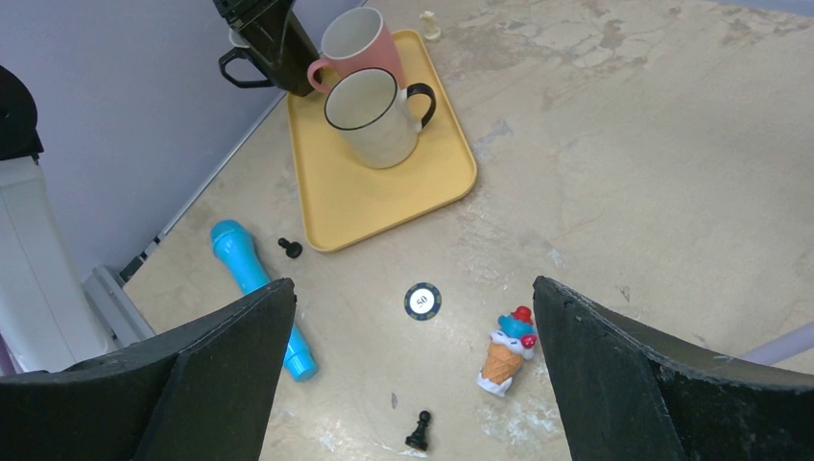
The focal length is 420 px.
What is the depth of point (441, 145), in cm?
50.6
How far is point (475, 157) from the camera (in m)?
0.485
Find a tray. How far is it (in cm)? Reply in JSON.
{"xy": [360, 199], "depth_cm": 51.3}
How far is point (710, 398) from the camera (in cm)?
6.1
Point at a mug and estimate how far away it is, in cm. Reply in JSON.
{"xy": [363, 90], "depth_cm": 49.9}
